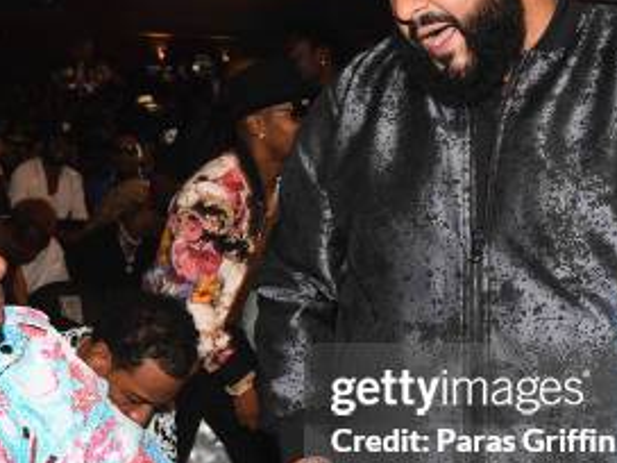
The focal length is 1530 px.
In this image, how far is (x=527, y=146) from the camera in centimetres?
219

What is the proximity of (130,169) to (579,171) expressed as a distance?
7.67 metres

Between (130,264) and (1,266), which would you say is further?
(130,264)

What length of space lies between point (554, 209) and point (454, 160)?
0.17 m

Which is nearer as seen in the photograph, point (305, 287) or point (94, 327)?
point (305, 287)

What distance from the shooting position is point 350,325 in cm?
234

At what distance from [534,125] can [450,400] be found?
407 millimetres

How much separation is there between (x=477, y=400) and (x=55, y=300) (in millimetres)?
2424

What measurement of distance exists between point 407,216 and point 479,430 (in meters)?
0.32

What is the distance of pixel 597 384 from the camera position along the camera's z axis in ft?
7.04

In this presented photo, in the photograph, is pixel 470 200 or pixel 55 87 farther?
pixel 55 87

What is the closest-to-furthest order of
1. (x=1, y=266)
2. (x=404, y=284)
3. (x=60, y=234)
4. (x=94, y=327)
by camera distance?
1. (x=1, y=266)
2. (x=404, y=284)
3. (x=94, y=327)
4. (x=60, y=234)

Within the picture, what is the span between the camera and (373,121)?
2.32m

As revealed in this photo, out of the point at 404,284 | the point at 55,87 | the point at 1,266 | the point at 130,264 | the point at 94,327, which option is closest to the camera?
the point at 1,266

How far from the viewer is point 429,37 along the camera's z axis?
219 cm

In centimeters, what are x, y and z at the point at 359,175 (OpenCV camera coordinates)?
(8, -8, 231)

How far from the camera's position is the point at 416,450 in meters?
2.23

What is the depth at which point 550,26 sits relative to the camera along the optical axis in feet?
7.35

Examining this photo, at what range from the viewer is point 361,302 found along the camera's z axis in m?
2.30

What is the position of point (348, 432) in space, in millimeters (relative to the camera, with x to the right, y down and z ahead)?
(60, 303, 2321)

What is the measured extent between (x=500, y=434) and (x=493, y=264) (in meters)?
0.24

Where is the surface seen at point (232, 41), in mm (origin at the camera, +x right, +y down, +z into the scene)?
(-1073, -2671, 21642)

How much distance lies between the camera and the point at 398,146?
7.49 feet
